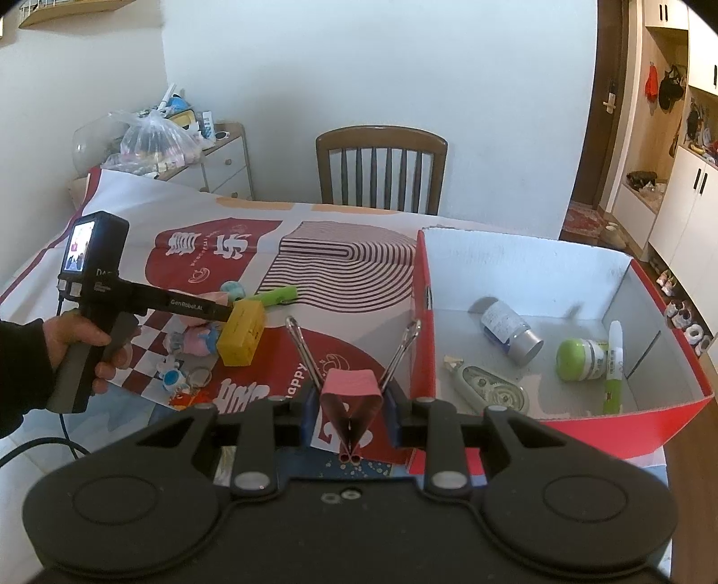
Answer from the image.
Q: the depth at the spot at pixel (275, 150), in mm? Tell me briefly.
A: The spot at pixel (275, 150) sits 1194 mm from the camera.
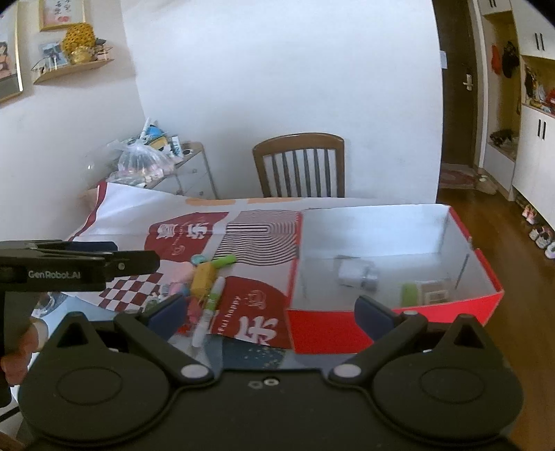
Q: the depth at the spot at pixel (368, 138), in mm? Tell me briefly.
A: The spot at pixel (368, 138) sits 1153 mm from the camera.
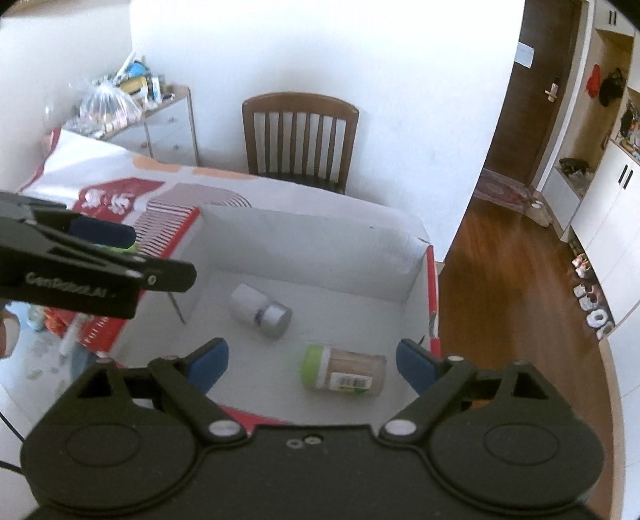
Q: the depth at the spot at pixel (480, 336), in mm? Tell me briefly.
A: The spot at pixel (480, 336) sits 1255 mm from the camera.
